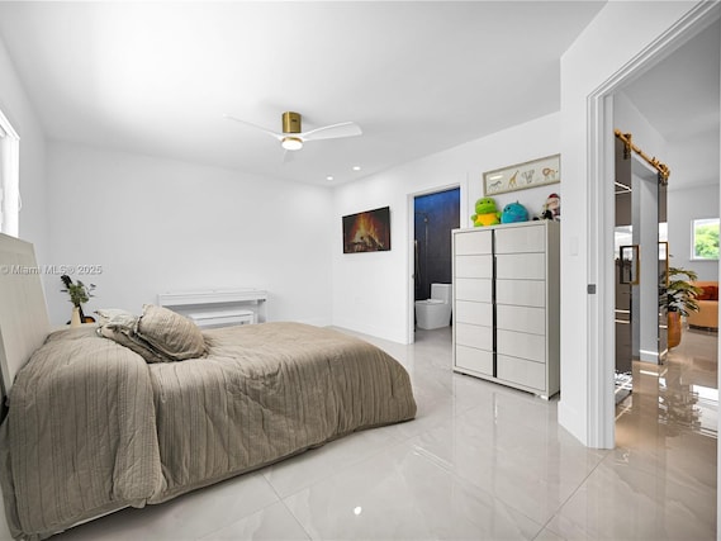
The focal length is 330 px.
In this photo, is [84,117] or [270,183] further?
[270,183]

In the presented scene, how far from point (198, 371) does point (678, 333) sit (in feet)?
17.4

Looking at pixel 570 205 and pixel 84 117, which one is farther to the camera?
pixel 84 117

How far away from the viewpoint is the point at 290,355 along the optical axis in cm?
199

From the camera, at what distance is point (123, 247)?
401 centimetres

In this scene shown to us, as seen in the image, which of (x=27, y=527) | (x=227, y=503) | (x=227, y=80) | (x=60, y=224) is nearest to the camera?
(x=27, y=527)

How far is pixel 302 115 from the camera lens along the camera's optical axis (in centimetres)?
309

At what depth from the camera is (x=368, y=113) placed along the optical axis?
3.13 meters

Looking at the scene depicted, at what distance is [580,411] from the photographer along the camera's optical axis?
213 cm

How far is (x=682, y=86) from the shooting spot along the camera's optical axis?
281 cm

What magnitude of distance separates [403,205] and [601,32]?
9.57 ft

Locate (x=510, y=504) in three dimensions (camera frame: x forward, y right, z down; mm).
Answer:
(1545, 675, 1067)

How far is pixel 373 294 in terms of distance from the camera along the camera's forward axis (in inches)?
207

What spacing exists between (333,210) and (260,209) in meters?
1.39

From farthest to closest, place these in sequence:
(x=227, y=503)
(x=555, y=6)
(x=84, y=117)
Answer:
(x=84, y=117), (x=555, y=6), (x=227, y=503)

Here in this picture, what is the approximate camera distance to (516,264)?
302cm

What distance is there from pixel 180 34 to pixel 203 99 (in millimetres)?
802

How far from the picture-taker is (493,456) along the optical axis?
6.36 feet

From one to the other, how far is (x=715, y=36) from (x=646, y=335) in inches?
113

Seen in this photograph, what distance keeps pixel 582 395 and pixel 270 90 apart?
122 inches

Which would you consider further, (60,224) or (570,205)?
(60,224)

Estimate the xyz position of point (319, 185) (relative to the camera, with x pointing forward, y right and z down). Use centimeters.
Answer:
(581, -73, -150)

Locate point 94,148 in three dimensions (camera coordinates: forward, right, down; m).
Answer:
(3.82, -3.20, -1.46)
